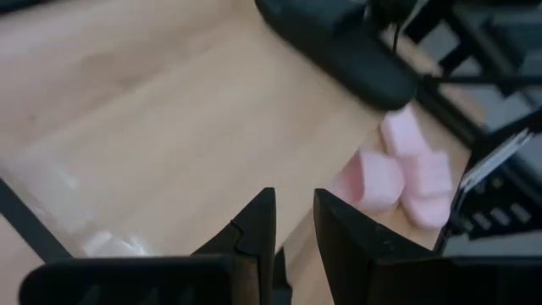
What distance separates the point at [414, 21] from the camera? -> 88 cm, roughly.
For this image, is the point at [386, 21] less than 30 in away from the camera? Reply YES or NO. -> YES
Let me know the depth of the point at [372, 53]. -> It's roughly 35 cm from the lens.
